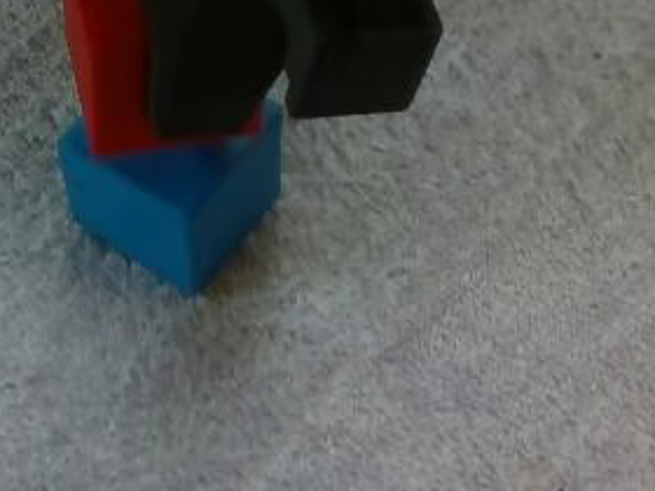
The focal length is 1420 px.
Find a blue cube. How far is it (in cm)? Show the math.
Position in the image: (174, 211)
Edges: (74, 214), (277, 194)
Span in pixels = sqrt((277 - 74)^2 + (214 - 194)^2) = 204 px
Real span: about 5.4 cm
Distance from the camera = focal length * real span / span in pixels = 1420 * 5.4 / 204 = 37.6 cm
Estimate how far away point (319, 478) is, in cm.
34.9
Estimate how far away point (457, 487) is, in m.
0.34
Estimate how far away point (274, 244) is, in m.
0.38
